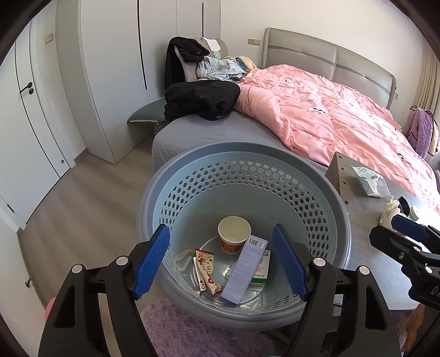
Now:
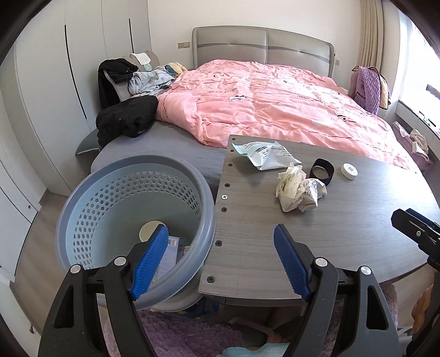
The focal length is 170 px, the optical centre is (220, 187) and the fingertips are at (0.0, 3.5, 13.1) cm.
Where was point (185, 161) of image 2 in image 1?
[313, 167]
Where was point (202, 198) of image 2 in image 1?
[341, 211]
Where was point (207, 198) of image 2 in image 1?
[346, 213]
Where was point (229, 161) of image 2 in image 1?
[343, 179]
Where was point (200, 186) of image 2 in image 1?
[337, 199]
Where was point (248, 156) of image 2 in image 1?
[365, 180]
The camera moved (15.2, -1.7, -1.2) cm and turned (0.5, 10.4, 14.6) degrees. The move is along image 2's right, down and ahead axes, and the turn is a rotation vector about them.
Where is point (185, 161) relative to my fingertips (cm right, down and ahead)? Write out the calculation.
Match in image 1: (313, 167)
Lens distortion: too large to triangulate
Depth by eye ~ 27.1 cm
Right of the camera ~ -5.8 cm
Down from the camera ~ -4.2 cm
Offset = (right, down, depth) - fingertips = (-5.8, -4.2, 27.1) - (0.0, 3.5, 13.1) = (-5.8, -7.7, 14.0) cm
If I closed now, would that point be between the fingertips? no
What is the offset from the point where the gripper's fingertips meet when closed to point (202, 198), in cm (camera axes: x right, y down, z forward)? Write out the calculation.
Match in image 1: (341, 211)
Lens distortion: too large to triangulate
Depth by eye ~ 21.7 cm
Right of the camera = (x - centre x) * depth / focal length = (202 - 220) * 21.7 / 170 = -2.3 cm
Down from the camera = (y - centre y) * depth / focal length = (198 - 187) * 21.7 / 170 = 1.4 cm
Offset = (right, down, depth) - fingertips = (-2.3, 1.4, 21.7) - (0.0, 3.5, 13.1) = (-2.3, -2.1, 8.6) cm
If I closed now, would that point be between the fingertips? no
